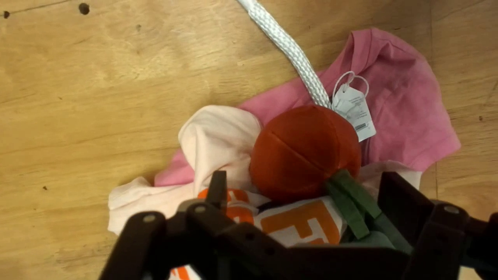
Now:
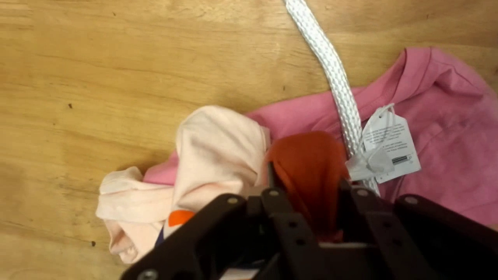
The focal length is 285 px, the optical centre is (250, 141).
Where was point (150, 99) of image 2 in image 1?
[115, 158]
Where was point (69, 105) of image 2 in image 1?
[44, 188]
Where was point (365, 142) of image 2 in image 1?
hidden
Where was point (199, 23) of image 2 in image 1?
[137, 84]
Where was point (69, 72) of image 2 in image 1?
[35, 159]
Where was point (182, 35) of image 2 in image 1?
[125, 98]
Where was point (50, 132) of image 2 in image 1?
[33, 217]
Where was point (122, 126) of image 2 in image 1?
[98, 189]
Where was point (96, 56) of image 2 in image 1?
[55, 138]
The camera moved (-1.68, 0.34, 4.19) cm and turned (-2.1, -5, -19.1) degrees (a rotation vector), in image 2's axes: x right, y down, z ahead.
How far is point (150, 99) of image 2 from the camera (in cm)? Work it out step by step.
Match in image 1: (115, 158)
Lens distortion: small
With the camera's turn undone = (115, 158) rotated by (2.1, 5, 19.1) degrees = (147, 108)
Shift in y = 108 - 99 = 9 px, too small to triangulate
Depth ≈ 25.0 cm
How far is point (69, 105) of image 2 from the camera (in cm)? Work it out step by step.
Match in image 1: (44, 188)
Lens distortion: small
With the camera's turn undone = (44, 188) rotated by (2.1, 5, 19.1) degrees = (78, 113)
Shift in x = 78 - 69 = 9 px, too small to triangulate
Depth ≈ 27.0 cm
